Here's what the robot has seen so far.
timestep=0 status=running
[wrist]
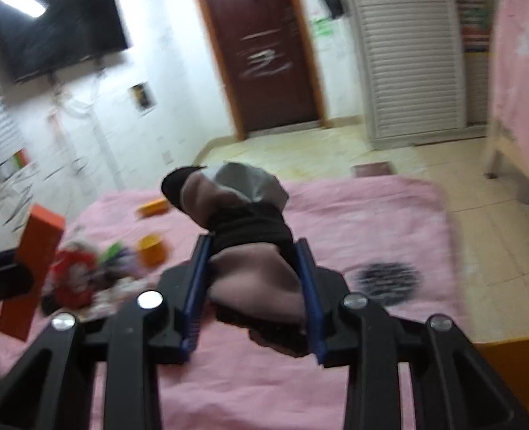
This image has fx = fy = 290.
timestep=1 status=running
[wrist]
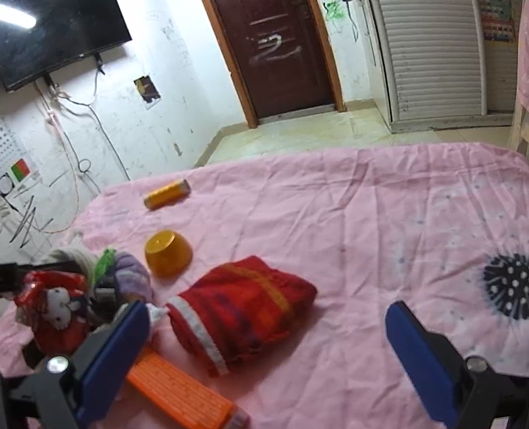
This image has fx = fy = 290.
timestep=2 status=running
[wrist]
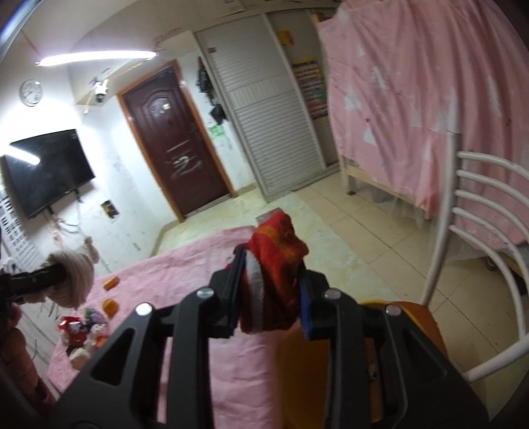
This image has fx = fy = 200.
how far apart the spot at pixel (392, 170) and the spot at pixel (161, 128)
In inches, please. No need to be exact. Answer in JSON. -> {"answer_in": 102}
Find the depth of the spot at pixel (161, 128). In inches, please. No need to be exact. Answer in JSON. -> {"answer_in": 89}
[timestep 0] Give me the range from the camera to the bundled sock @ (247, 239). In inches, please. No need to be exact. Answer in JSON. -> {"answer_in": 4}
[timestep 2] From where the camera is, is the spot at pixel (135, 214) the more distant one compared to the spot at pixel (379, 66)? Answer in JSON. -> {"answer": true}
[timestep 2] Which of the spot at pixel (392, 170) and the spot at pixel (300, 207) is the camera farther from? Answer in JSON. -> {"answer": "spot at pixel (300, 207)"}
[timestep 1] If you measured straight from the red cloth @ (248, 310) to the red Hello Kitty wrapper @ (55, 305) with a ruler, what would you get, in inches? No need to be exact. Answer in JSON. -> {"answer_in": 5}
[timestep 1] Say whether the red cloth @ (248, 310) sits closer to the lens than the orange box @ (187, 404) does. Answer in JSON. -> {"answer": false}
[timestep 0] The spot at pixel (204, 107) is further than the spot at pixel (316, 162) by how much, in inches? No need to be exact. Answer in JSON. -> {"answer_in": 22}
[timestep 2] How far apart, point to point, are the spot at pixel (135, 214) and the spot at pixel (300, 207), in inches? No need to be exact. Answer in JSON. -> {"answer_in": 74}
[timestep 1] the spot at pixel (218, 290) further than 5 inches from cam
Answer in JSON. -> {"answer": true}
